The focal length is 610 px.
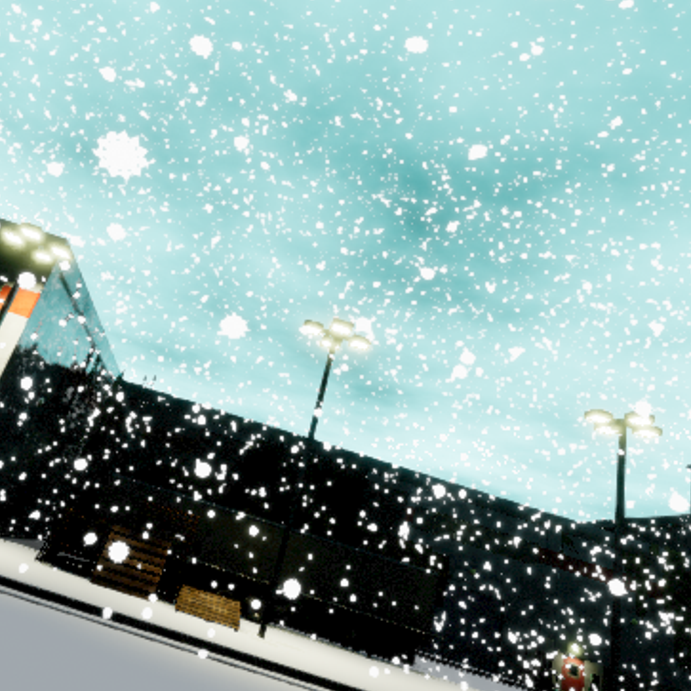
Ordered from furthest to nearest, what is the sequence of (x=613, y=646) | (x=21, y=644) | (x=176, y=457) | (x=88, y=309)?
(x=176, y=457)
(x=88, y=309)
(x=613, y=646)
(x=21, y=644)

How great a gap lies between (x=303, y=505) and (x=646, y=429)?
15.6 m

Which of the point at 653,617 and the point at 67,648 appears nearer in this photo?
the point at 67,648

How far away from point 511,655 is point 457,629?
3.64 m

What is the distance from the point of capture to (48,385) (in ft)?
87.6

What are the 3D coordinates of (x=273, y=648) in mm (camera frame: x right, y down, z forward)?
(-2090, 7919, 16984)

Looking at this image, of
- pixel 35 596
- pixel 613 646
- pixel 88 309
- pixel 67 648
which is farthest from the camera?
pixel 88 309

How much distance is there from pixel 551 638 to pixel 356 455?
55.6ft

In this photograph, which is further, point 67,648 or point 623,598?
point 623,598

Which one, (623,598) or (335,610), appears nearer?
(335,610)

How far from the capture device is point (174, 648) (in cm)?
1352

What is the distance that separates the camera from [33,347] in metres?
23.2

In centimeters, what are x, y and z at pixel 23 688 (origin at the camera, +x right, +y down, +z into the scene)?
(-382, 399, 716)

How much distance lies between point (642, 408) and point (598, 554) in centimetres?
4741

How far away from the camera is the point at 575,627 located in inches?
1799

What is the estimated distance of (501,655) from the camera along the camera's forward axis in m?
43.9

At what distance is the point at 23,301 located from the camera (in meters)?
21.2

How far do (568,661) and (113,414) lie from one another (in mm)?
34530

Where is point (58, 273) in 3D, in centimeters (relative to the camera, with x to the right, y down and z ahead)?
(-1145, -288, 2259)

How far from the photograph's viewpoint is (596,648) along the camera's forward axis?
45.6 m

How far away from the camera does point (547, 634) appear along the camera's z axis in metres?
44.9

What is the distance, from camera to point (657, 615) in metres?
47.4

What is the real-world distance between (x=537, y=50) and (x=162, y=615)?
15506mm
